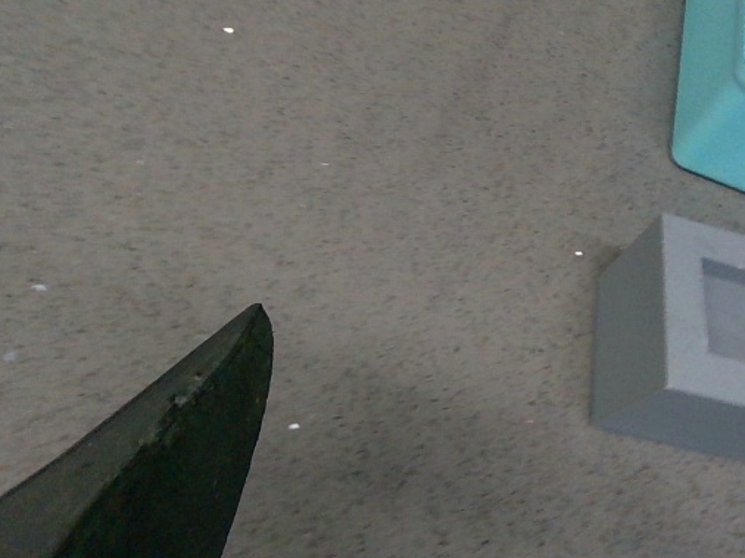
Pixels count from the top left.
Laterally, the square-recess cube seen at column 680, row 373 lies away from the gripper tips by 8.7 centimeters to the right.
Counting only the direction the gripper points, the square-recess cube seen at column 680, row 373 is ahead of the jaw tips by 10.4 centimeters.
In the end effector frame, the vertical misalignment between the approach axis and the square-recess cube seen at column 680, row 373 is 11.8 centimeters down.
